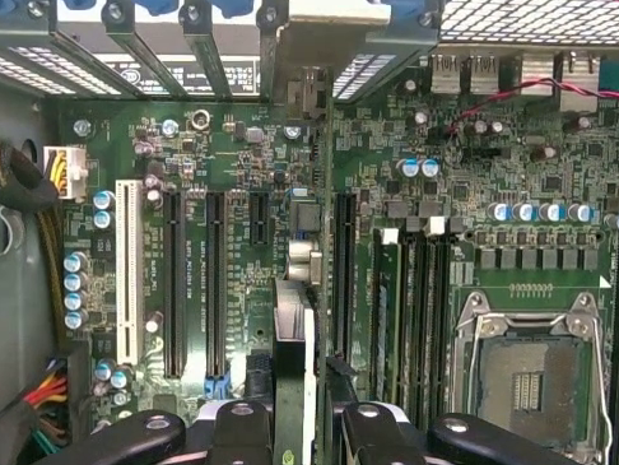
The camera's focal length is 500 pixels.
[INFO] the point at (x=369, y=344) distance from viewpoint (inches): 9.9
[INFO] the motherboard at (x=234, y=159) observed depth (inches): 9.4
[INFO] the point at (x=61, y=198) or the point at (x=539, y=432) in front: point at (x=61, y=198)
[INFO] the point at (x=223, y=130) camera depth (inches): 9.3
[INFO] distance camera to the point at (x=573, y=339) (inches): 10.3
